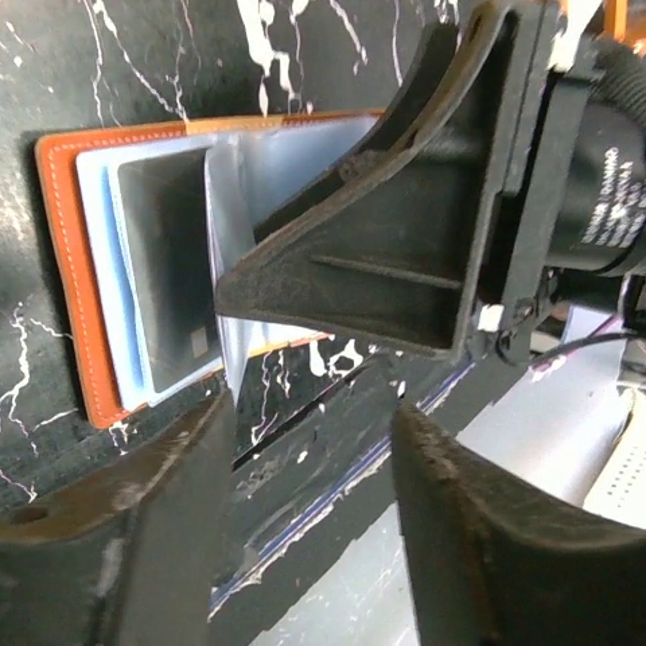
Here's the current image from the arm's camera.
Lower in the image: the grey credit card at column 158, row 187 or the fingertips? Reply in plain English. In the image, the fingertips appear lower than the grey credit card at column 158, row 187.
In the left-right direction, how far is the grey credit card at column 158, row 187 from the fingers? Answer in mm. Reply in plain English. The left/right displacement of the grey credit card at column 158, row 187 relative to the tool tip is 53 mm left.
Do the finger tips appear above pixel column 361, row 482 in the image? Yes.
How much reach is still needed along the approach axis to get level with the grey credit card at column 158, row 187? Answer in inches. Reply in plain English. Depth-wise, along the approach, the grey credit card at column 158, row 187 lies in front of the fingers by 3.4 in.
